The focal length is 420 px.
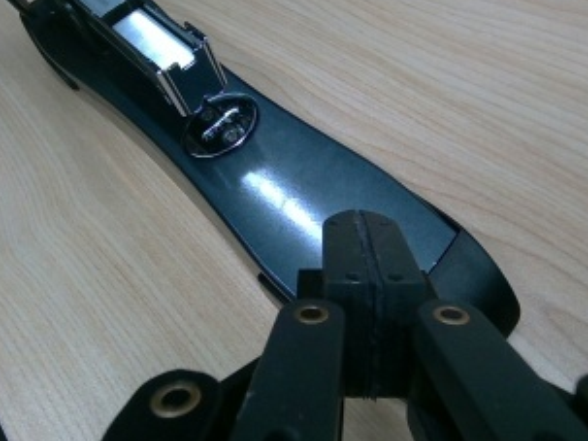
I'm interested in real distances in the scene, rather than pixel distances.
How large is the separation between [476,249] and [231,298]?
0.074 meters

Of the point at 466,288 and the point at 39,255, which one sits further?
the point at 39,255

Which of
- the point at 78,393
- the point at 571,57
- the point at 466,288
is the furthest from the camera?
the point at 571,57

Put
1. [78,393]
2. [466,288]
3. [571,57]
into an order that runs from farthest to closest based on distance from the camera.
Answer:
[571,57], [78,393], [466,288]

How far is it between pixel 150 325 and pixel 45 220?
0.064 m

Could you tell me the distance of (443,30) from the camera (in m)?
0.168

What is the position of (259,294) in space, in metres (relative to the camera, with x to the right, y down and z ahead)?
(-0.011, 0.023, 0.132)

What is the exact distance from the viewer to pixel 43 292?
148mm

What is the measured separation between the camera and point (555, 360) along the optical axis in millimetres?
107

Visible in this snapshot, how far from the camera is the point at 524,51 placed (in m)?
0.155

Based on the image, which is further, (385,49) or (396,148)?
(385,49)

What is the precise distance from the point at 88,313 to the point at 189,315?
0.115ft

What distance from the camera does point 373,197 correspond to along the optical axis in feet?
0.350

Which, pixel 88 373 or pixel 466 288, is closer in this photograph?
pixel 466 288

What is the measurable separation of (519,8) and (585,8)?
0.024m

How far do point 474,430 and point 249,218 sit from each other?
3.63 inches

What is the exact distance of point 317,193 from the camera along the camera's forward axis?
129 millimetres

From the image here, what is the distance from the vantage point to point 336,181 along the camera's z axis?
129 mm

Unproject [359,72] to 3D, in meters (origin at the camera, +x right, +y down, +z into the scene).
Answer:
(0.026, -0.059, 0.166)

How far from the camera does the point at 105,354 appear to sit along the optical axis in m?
0.133

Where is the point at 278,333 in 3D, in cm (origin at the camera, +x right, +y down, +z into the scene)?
(-0.2, 1.7, 6.4)

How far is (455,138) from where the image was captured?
5.65 inches

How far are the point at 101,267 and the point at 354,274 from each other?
104 millimetres
